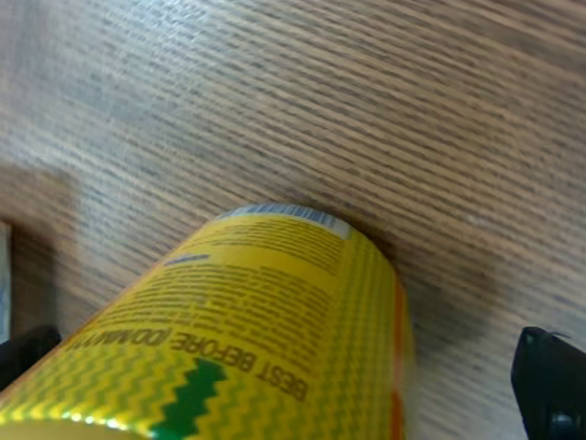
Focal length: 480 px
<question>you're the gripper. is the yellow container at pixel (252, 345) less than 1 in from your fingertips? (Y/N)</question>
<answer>N</answer>
